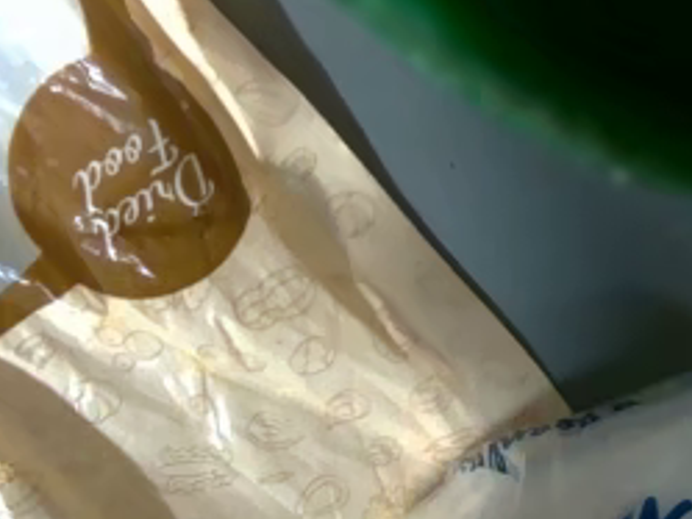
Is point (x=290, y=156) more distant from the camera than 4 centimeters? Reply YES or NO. YES
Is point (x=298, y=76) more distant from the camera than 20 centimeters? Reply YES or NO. NO
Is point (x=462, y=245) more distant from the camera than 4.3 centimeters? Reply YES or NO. YES
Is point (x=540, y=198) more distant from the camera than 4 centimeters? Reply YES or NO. YES
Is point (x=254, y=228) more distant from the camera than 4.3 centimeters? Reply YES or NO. YES
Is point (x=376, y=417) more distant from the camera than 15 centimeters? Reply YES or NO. NO
